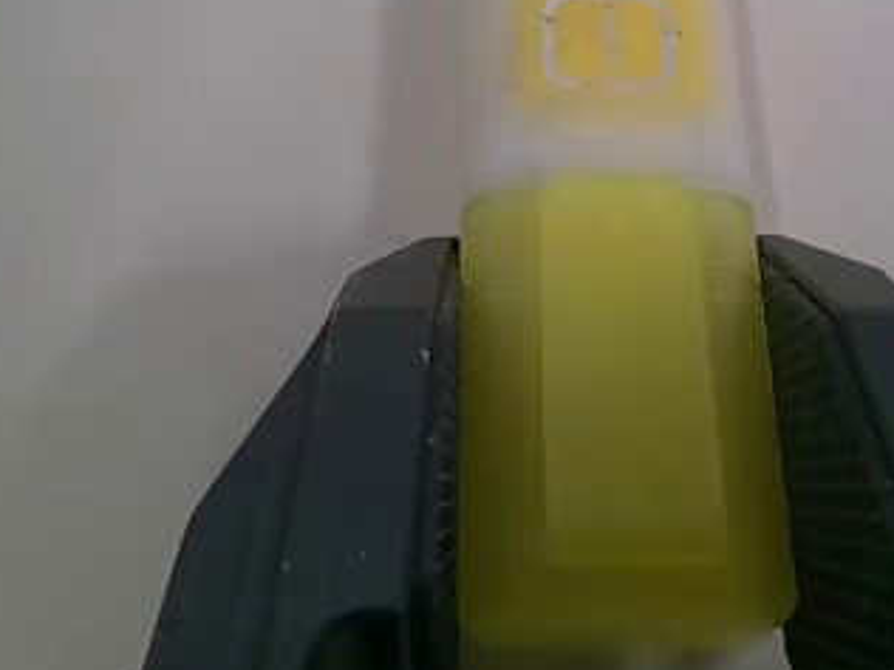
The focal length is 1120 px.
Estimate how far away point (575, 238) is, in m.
0.086
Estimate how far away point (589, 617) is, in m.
0.075
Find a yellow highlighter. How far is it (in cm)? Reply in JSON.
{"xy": [623, 482], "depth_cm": 7.6}
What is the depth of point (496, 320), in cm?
8.4
